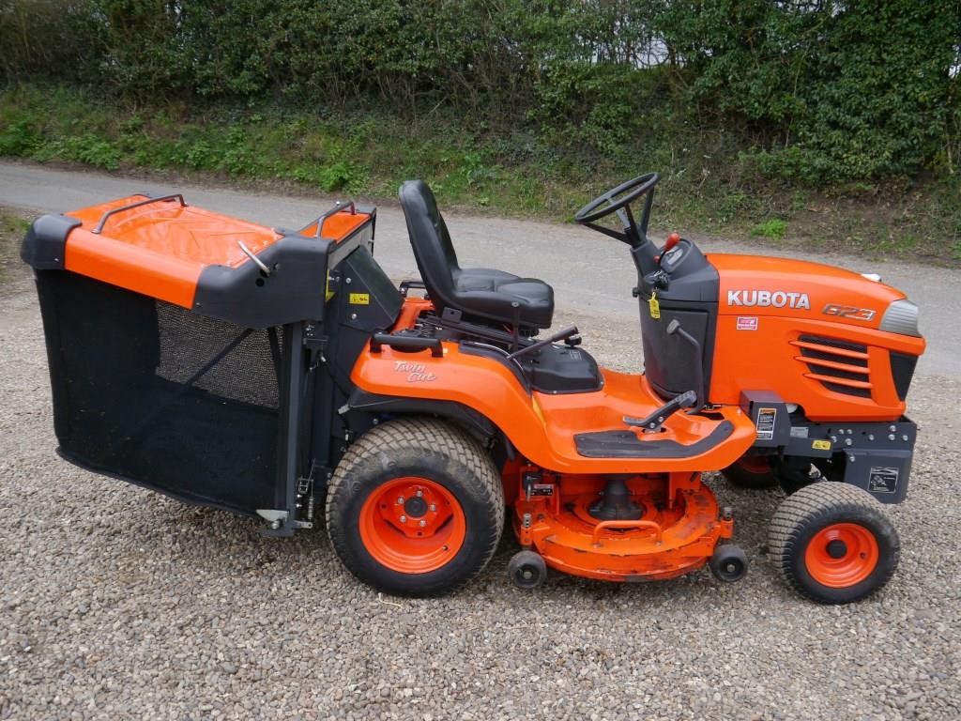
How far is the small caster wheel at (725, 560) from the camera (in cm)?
267.9
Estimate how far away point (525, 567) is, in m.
2.618
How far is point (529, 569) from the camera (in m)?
2.618
